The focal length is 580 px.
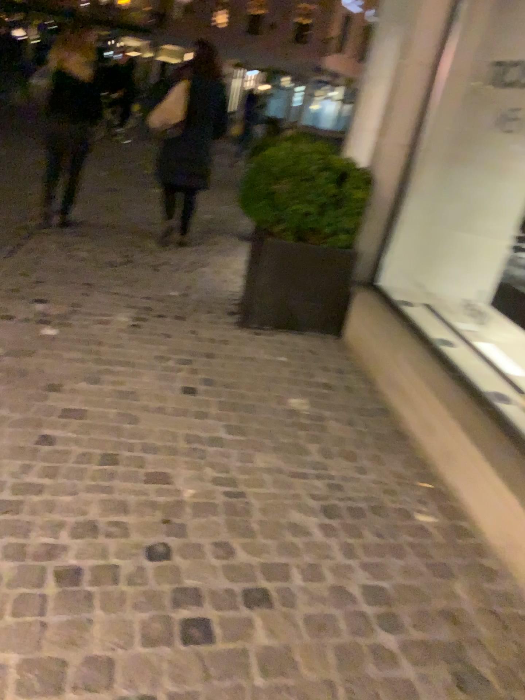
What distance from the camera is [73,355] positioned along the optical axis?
281 cm

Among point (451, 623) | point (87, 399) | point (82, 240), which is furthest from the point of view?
point (82, 240)

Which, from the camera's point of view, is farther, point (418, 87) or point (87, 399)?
point (418, 87)

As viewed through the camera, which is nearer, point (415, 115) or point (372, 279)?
point (415, 115)

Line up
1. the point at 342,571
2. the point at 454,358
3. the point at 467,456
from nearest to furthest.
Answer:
the point at 342,571, the point at 467,456, the point at 454,358

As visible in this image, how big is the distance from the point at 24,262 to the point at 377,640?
3.49 metres

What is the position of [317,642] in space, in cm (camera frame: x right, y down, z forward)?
(15, 78, 150)

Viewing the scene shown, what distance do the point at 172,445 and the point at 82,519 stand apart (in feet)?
1.76

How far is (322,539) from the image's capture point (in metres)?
1.90

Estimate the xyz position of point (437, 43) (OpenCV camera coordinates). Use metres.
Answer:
(1.03, -1.75, 3.38)

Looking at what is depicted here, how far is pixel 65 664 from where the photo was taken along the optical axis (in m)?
1.32

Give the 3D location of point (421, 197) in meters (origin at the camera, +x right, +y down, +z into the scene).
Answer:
(1.05, -0.95, 3.77)

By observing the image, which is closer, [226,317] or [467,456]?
[467,456]

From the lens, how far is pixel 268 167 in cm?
349

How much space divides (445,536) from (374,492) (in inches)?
11.8

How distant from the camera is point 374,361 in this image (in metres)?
3.23

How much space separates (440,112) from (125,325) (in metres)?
2.32

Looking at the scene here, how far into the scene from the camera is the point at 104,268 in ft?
13.9

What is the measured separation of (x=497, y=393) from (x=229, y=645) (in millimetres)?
1744

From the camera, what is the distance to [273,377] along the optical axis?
9.98 ft

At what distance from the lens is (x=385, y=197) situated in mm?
3701

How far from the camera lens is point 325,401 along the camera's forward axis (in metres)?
2.88

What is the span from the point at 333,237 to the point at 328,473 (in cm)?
167
